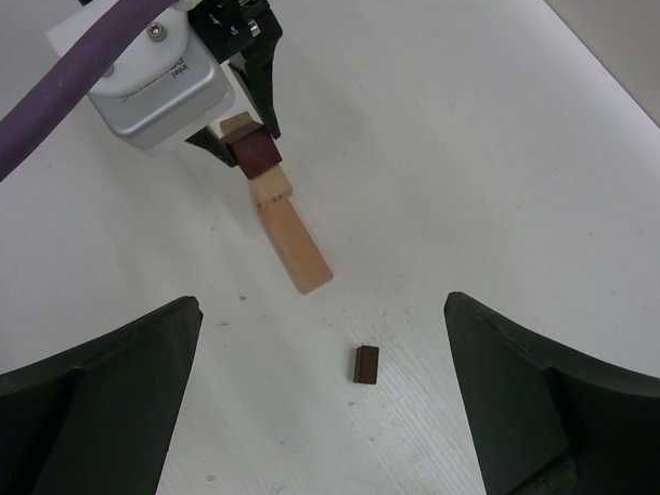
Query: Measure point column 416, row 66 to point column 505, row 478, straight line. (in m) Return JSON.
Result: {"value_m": 0.452}
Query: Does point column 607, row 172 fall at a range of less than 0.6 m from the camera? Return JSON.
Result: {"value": true}
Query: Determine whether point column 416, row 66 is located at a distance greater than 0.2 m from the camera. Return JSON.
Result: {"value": true}
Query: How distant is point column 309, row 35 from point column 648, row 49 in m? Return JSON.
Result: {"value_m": 0.359}
